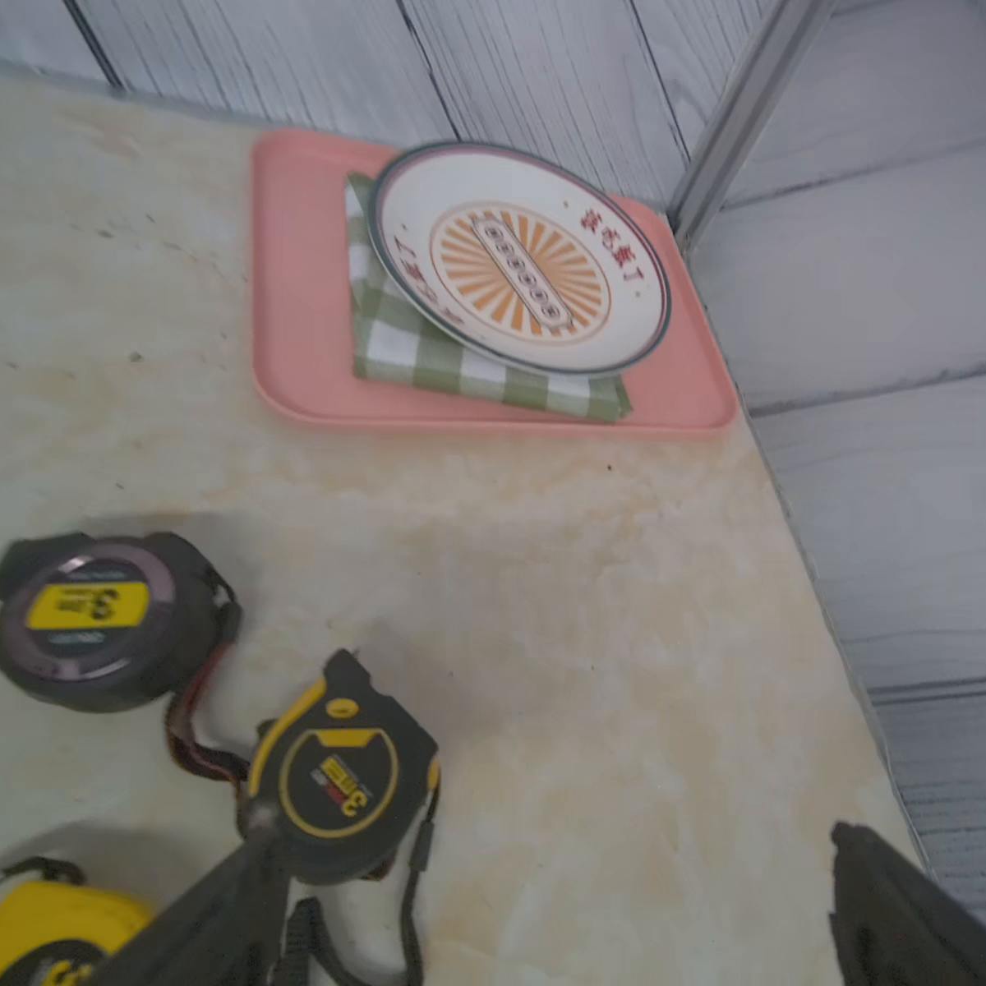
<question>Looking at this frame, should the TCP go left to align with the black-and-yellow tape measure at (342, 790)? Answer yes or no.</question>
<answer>Yes</answer>
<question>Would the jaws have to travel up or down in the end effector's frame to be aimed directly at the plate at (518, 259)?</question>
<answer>Up</answer>
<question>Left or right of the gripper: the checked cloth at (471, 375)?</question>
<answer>Left</answer>
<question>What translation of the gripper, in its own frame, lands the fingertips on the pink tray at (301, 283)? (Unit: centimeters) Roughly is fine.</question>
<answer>Left 16 centimeters; up 6 centimeters; forward 28 centimeters</answer>
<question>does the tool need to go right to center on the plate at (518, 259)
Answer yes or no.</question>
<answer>No</answer>
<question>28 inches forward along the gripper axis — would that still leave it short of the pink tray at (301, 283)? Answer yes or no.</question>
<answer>No</answer>
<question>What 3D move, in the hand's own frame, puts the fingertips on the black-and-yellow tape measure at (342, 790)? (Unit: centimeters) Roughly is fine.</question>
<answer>Left 8 centimeters; down 8 centimeters; forward 7 centimeters</answer>
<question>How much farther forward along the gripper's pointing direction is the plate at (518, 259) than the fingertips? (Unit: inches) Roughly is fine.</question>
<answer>13 inches</answer>
